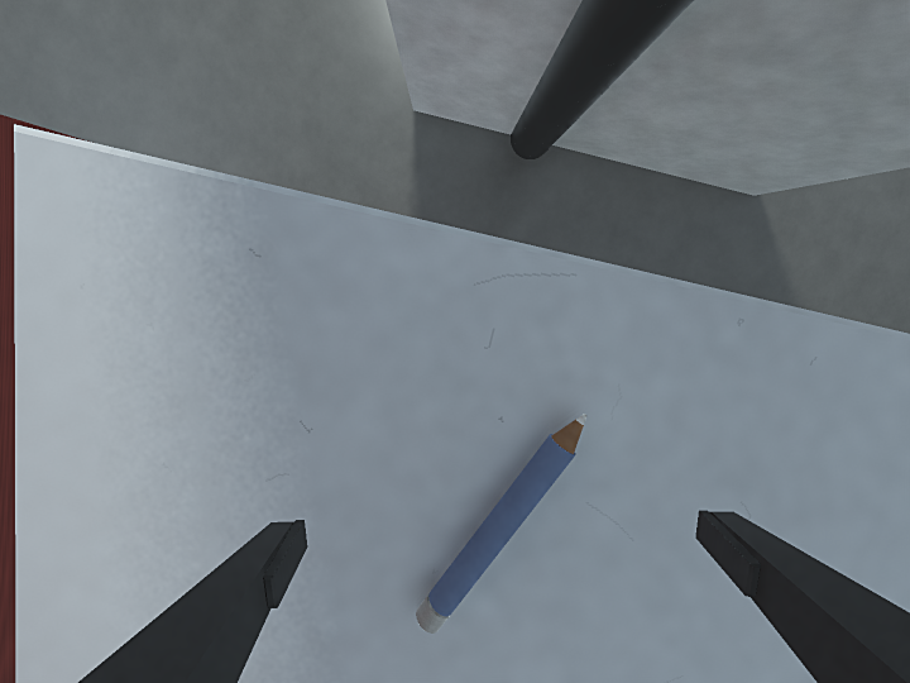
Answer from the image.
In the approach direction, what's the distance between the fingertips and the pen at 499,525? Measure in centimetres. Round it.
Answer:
4 cm
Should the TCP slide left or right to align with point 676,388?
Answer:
right
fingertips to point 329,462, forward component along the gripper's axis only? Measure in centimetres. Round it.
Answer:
5 cm
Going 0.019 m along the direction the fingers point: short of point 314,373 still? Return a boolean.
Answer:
true
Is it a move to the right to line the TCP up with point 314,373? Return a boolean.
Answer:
false
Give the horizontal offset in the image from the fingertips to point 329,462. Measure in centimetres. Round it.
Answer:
left 5 cm
